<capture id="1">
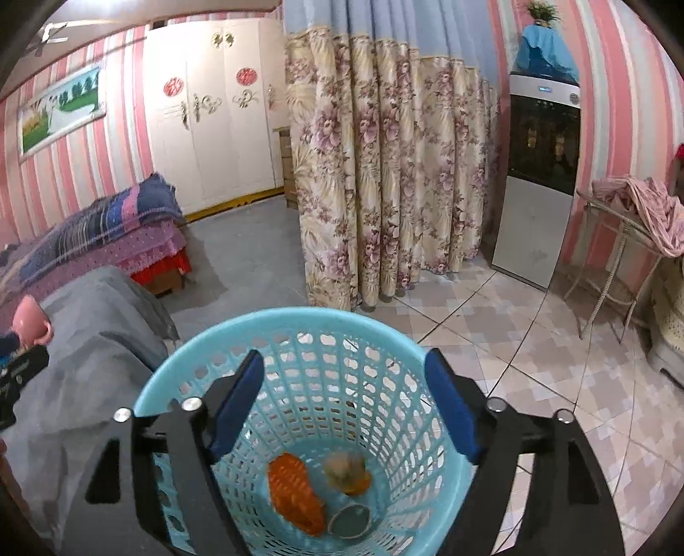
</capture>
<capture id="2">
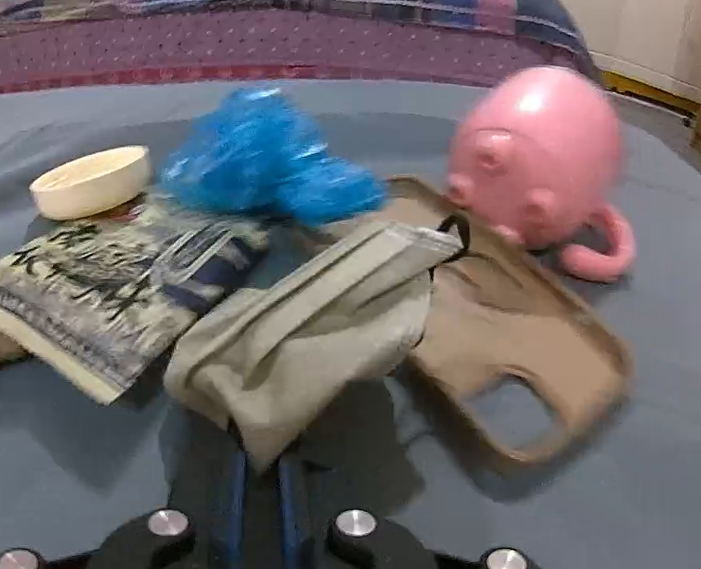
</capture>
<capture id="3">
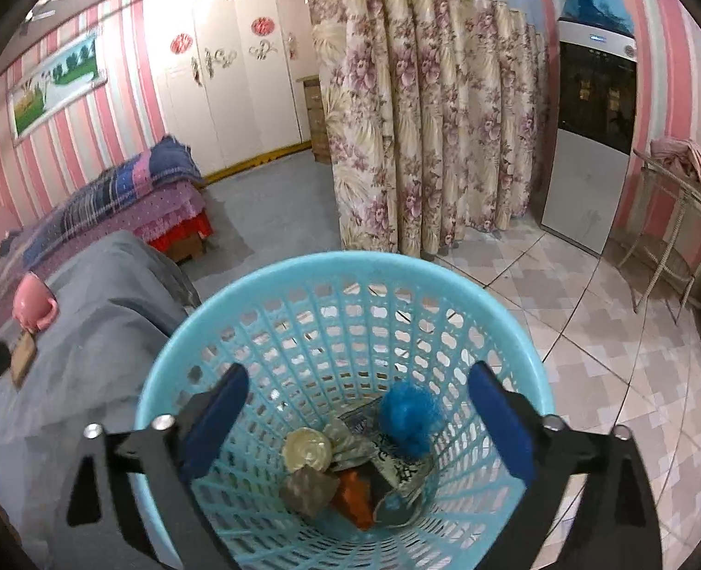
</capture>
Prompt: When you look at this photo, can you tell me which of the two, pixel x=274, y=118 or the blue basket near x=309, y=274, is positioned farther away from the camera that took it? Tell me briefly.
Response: It's pixel x=274, y=118.

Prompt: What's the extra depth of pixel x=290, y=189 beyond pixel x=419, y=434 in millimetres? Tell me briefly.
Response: Roughly 1497 mm farther from the camera.

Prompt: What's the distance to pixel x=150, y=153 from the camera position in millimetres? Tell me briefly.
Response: Approximately 1231 mm.

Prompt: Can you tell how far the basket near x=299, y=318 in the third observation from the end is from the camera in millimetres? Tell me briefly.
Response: I'd say 248 mm.

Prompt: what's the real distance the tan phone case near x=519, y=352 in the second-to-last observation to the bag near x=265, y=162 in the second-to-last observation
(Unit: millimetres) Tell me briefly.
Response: 121 mm or so.

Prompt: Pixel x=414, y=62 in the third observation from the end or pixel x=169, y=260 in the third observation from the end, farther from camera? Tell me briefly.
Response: Pixel x=169, y=260 in the third observation from the end lies farther out.

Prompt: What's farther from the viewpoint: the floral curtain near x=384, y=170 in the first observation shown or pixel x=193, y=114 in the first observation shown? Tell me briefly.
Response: It would be pixel x=193, y=114 in the first observation shown.

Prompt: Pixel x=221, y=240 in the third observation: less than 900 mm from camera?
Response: No.

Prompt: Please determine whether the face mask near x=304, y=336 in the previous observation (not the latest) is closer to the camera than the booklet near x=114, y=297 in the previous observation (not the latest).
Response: Yes.

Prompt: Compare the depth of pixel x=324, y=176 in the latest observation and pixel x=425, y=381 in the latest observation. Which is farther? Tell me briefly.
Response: Pixel x=324, y=176 in the latest observation lies farther out.

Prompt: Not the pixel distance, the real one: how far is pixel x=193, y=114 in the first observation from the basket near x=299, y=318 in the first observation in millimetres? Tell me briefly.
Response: Around 2608 mm, point to point.

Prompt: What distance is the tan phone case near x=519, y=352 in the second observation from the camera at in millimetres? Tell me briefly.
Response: 171 mm.

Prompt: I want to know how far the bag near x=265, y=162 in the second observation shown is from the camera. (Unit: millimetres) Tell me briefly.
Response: I'd estimate 187 mm.

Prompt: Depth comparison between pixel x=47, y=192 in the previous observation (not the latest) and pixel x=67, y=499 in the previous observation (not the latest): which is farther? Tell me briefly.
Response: It would be pixel x=47, y=192 in the previous observation (not the latest).

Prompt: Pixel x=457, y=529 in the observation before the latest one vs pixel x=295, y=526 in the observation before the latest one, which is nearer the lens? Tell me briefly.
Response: pixel x=295, y=526 in the observation before the latest one

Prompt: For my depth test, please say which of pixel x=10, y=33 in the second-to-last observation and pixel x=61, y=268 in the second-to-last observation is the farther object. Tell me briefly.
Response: My answer is pixel x=10, y=33 in the second-to-last observation.

